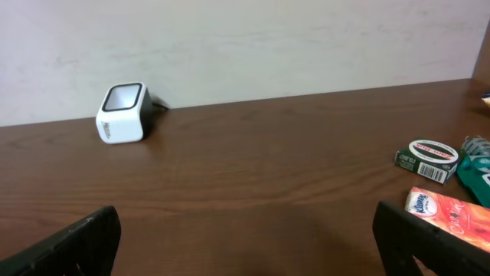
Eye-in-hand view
fingertip advance needed to reach the green box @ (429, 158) ... 22.0 cm
the small barcode sideways correction ... 24.9 cm to the right
lateral move to align with the green box ... 25.1 cm to the right
gap fingertips the orange packet ... 27.6 cm
